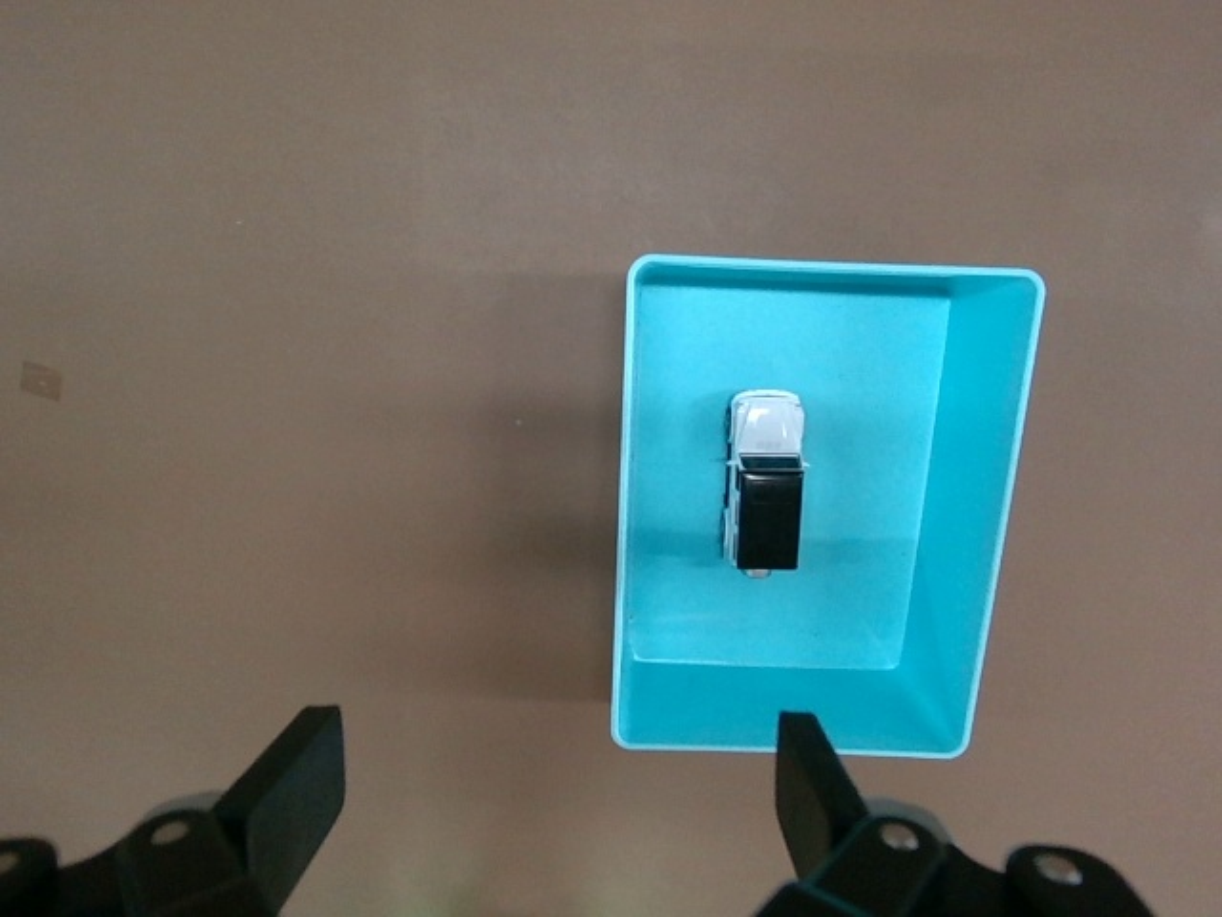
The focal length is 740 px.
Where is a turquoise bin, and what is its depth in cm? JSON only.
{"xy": [905, 362], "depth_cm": 52.9}
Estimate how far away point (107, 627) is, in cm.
58.6
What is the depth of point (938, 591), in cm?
52.6
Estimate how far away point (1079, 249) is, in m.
0.511
